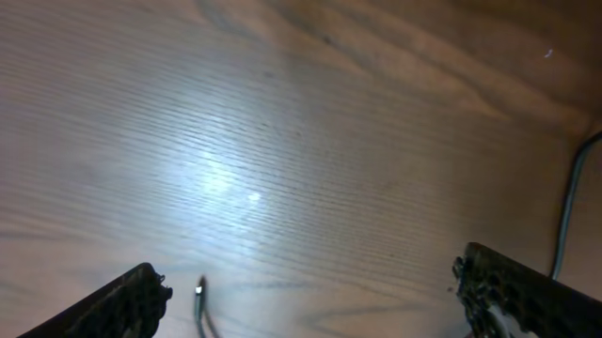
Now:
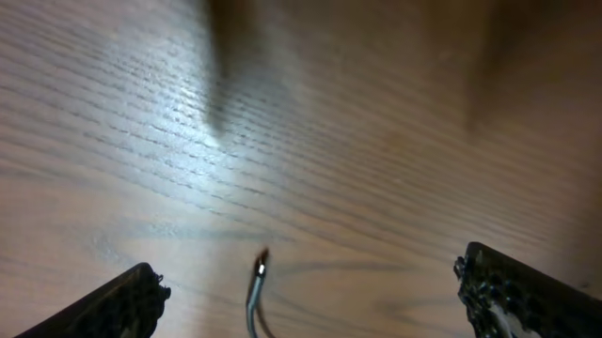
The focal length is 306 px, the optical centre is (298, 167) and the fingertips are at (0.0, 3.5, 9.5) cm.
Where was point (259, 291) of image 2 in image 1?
[203, 308]
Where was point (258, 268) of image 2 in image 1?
[195, 289]
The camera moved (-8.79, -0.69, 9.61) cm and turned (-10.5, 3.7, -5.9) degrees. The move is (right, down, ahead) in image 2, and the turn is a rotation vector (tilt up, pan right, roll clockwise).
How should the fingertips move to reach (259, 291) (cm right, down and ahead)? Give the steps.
Same point in image 1: (203, 308)
Lens distortion: small
Corrected for the turn = (203, 308) rotated by (10.5, -3.7, 5.9) degrees = (177, 236)
Disparity in x = 177 - 259 = -82 px
Pixels from centre = 177 - 298 = -121 px
Depth = (focal length * move right - pixels from centre * move ahead) / disparity = (306 * (-8.79) - (-121) * 9.61) / (-82) = (-2689.74 - (-1162.81)) / (-82) = -1526.93 / (-82) = 18.6 cm
Right of the camera = (x - centre x) * depth / focal length = (259 - 298) * 18.6 / 306 = -2.4 cm
Down from the camera = (y - centre y) * depth / focal length = (291 - 167) * 18.6 / 306 = 7.5 cm
Offset = (right, down, depth) - fingertips = (-2.4, 7.5, 18.6) - (0.0, 3.5, 9.5) = (-2.4, 4.0, 9.1) cm
Would closing now pinch that exact spot? no
